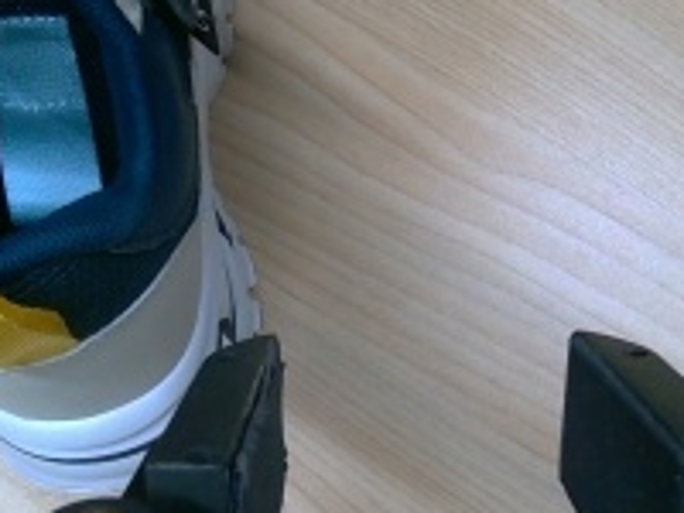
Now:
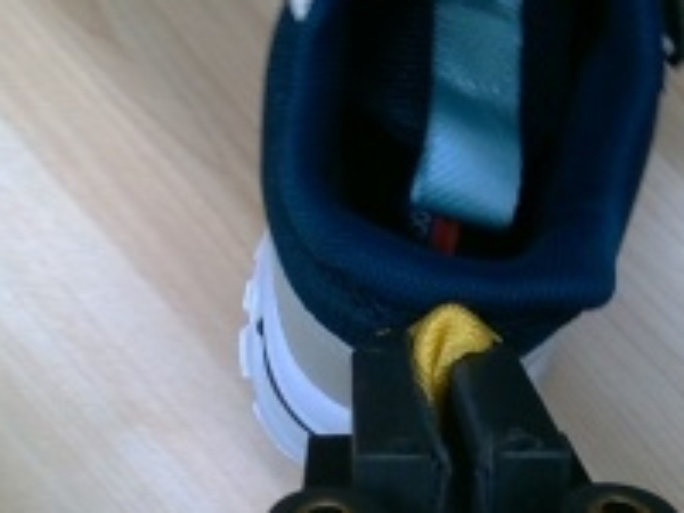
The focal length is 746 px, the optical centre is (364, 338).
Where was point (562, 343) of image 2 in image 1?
[238, 321]
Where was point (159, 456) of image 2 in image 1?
out of view
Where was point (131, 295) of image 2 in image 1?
out of view
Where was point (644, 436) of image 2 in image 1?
[342, 387]
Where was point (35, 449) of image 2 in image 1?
out of view
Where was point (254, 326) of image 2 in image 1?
out of view
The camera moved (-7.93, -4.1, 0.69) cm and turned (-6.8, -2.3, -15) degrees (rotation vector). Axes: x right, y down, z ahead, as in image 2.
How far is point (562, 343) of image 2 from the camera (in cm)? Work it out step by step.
Match in image 1: (238, 321)
Lens distortion: small
With the camera's turn undone = (238, 321) rotated by (6.8, 2.3, 15) degrees = (287, 205)
Parallax in x = 287 - 562 = -275 px
Pixels from centre = 287 - 364 = -77 px
Depth = (focal length * move right - pixels from centre * move ahead) / parallax = (746 * (-7.93) - (-77) * 0.69) / (-275) = (-5915.78 - (-53.13)) / (-275) = -5862.65 / (-275) = 21.3 cm
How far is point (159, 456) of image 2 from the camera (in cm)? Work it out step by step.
Match in image 1: out of view, so can't triangulate
Estimated depth ~ 21.3 cm
